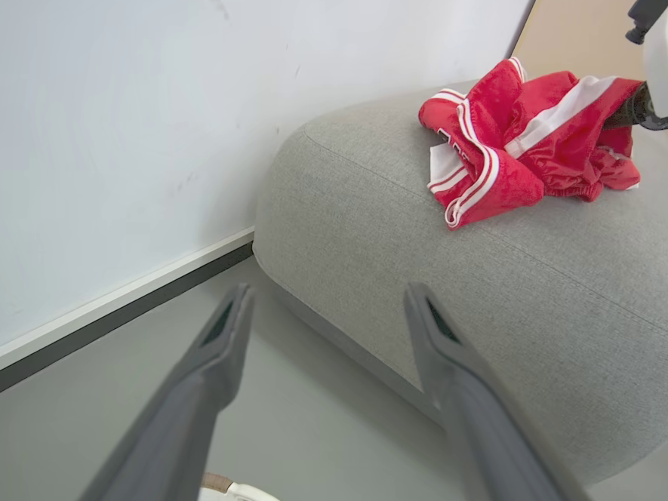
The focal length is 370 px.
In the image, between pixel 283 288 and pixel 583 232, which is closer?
pixel 583 232

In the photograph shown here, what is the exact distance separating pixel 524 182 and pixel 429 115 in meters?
0.15

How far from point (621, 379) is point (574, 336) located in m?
0.06

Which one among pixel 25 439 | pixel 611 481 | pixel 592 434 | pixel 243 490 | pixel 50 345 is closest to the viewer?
pixel 243 490

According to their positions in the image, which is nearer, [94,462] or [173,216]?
[94,462]

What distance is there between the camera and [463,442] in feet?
0.23

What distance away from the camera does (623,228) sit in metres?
0.40

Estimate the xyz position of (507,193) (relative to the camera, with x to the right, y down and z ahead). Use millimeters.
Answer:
(167, -55, 363)

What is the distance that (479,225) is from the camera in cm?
39.5

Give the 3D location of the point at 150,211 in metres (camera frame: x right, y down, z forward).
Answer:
(-0.264, -0.056, 0.518)

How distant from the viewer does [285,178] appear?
50.0 cm

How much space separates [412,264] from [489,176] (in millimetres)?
122

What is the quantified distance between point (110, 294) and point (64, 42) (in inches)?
13.17

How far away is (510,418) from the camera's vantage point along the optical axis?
66 mm

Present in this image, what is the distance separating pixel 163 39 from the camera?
0.42 meters

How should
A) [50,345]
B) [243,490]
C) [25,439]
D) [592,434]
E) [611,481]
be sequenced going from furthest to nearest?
[611,481]
[50,345]
[25,439]
[592,434]
[243,490]

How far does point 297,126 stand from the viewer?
69.4 cm

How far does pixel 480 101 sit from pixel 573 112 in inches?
3.61

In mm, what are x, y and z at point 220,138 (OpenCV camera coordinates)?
(-173, -171, 558)

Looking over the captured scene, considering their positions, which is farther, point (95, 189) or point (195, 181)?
point (195, 181)

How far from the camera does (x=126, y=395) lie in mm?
489

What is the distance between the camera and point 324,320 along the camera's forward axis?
55.5cm

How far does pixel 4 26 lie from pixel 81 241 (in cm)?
24.3
